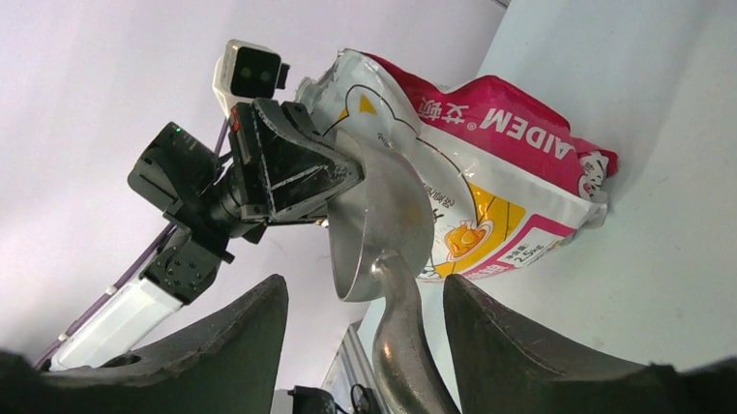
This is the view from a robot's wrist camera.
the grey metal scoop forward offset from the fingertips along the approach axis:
0.076 m
